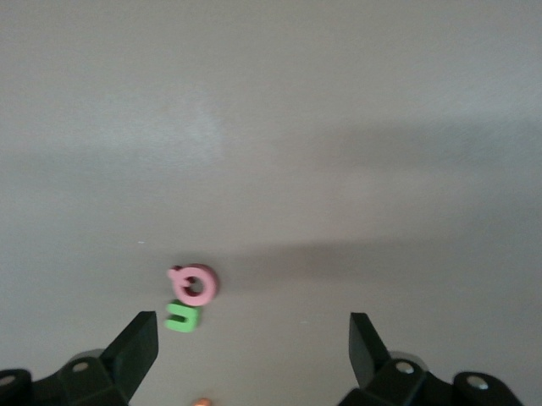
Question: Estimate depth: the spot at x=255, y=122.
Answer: 23.4 centimetres

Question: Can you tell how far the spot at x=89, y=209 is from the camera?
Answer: 26.0 centimetres

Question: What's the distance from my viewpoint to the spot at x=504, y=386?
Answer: 9.5 centimetres

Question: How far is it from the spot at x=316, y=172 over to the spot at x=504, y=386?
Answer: 16.6 centimetres

